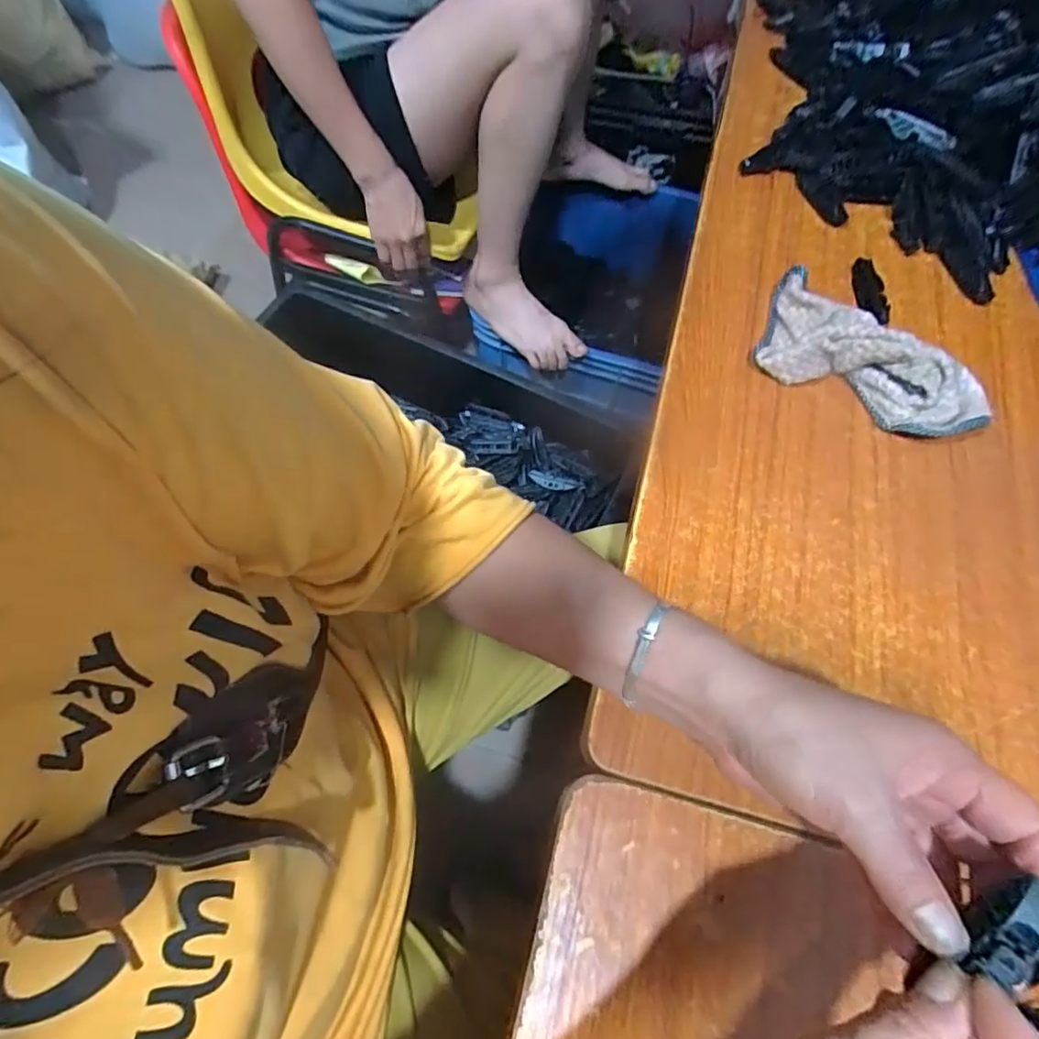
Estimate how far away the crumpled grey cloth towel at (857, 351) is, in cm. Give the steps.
Endpoints: (772, 295), (989, 422)
True size ≈ 20.2 cm
Size in the image = √((989 − 772)² + (422 − 295)²) = 251 px
Focal length ≈ 580 px
Depth = focal length × true size / size in the image = 580 × 20.2 / 251 = 46.7 cm
